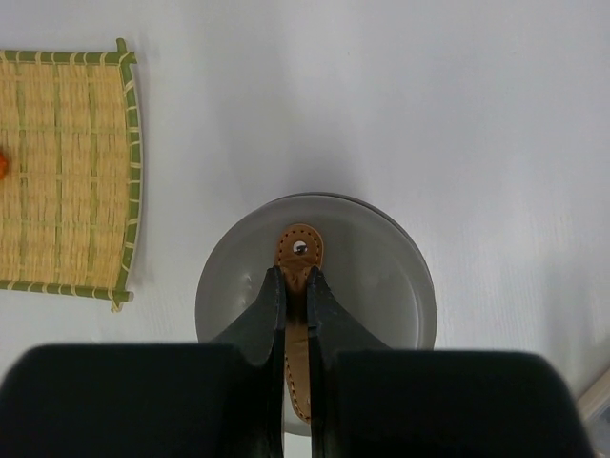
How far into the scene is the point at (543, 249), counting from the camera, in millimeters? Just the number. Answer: 305
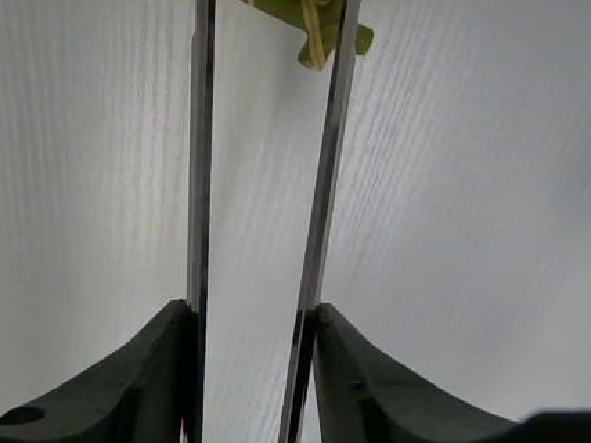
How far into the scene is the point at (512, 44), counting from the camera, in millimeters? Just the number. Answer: 196
